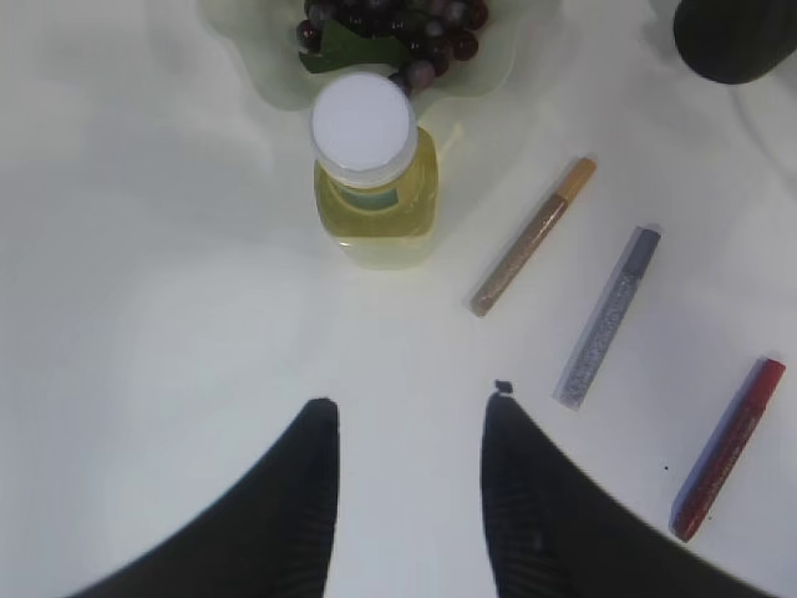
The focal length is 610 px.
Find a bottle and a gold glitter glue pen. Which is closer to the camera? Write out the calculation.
Bottle: at (375, 155), depth ≈ 22.6 cm
Gold glitter glue pen: at (552, 211), depth ≈ 41.6 cm
Compare the depths: 22.6 < 41.6
Closer: bottle
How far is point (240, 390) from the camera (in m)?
0.42
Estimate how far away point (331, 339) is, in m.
0.42
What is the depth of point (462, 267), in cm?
42.2
